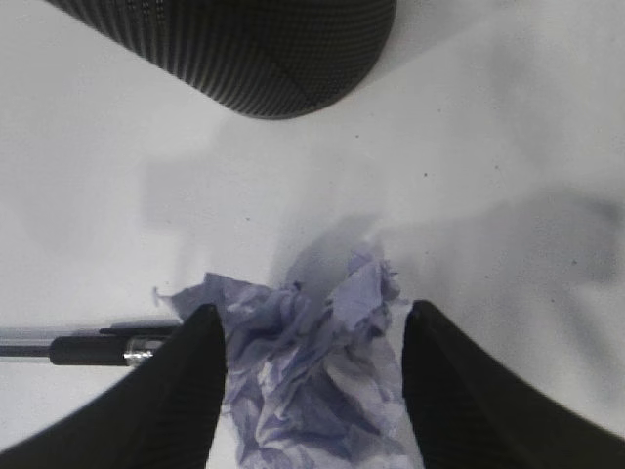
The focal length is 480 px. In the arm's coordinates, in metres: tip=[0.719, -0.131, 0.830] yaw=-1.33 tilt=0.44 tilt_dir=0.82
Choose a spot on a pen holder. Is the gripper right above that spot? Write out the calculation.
Pen holder: pixel (245, 50)
Where the gripper would land: (337, 283)
Offset right in the image ~ -0.010 m
Offset up in the image ~ 0.062 m
Image right, in the arm's axes = (cos(yaw), sin(yaw)) = (cos(-1.33), sin(-1.33)) = (0.238, -0.971)
Image up, in the arm's axes = (-sin(yaw), cos(yaw)) = (0.971, 0.238)
Move = offset right * image right + offset up * image up = -0.010 * (0.238, -0.971) + 0.062 * (0.971, 0.238) = (0.058, 0.024) m
Target = tip + move = (0.719, -0.131) + (0.058, 0.024) = (0.777, -0.107) m
Length of the move = sqrt(0.058**2 + 0.024**2) = 0.063 m
Lined up (within 0.02 m)? 0.063 >= 0.02, so no
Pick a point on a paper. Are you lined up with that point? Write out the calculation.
Paper: pixel (312, 392)
Where the gripper would land: (337, 283)
Offset right in the image ~ -0.002 m
Offset up in the image ~ -0.026 m
Image right, in the arm's axes = (cos(yaw), sin(yaw)) = (cos(-1.33), sin(-1.33)) = (0.238, -0.971)
Image up, in the arm's axes = (-sin(yaw), cos(yaw)) = (0.971, 0.238)
Move = offset right * image right + offset up * image up = -0.002 * (0.238, -0.971) + (-0.026) * (0.971, 0.238) = (-0.026, -0.004) m
Target = tip + move = (0.719, -0.131) + (-0.026, -0.004) = (0.693, -0.135) m
Length of the move = sqrt((-0.026)**2 + (-0.004)**2) = 0.026 m
Lined up (within 0.02 m)? 0.026 >= 0.02, so no
